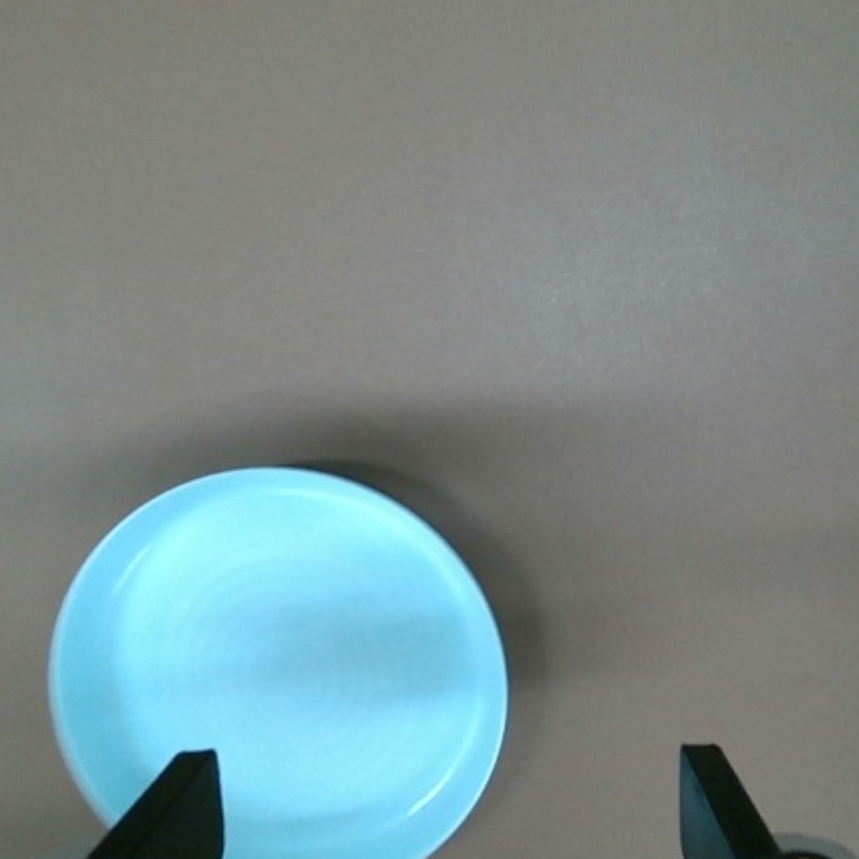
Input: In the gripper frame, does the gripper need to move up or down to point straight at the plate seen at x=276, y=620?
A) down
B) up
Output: A) down
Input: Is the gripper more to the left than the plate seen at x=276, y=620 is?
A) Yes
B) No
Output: B) No
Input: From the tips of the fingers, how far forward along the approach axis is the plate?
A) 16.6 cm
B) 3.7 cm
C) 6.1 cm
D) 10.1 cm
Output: A) 16.6 cm
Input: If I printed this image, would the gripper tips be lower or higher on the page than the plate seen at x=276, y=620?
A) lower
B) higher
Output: A) lower
